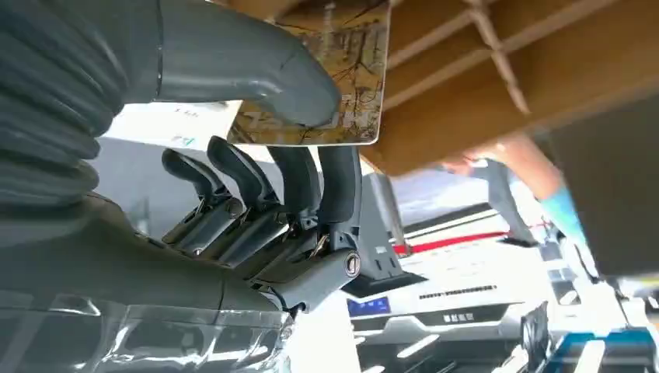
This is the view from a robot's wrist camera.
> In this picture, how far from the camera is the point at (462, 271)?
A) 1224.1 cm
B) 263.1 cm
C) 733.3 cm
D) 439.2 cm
C)
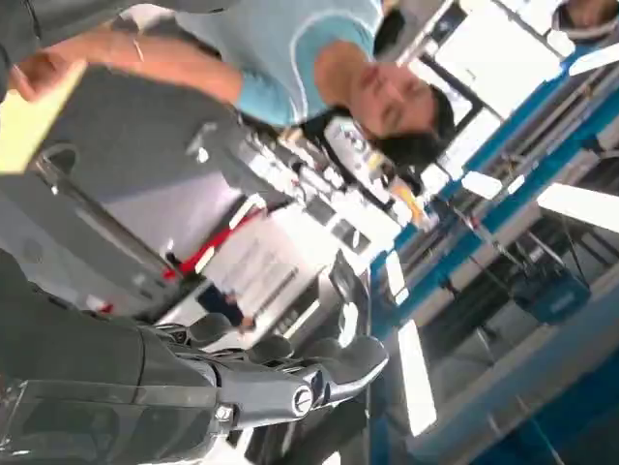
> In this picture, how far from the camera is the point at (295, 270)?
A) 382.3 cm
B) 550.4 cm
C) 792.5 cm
C)
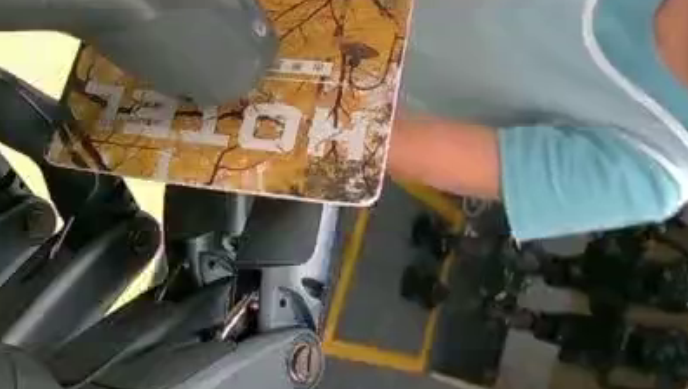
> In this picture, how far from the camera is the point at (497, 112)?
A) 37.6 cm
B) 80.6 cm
B)
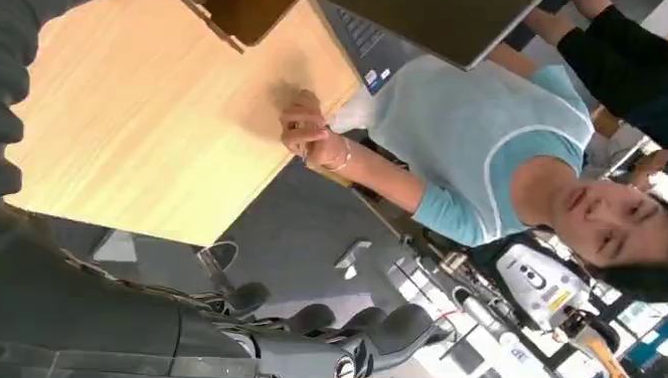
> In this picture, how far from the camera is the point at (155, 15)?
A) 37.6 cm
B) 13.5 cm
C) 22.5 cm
A)
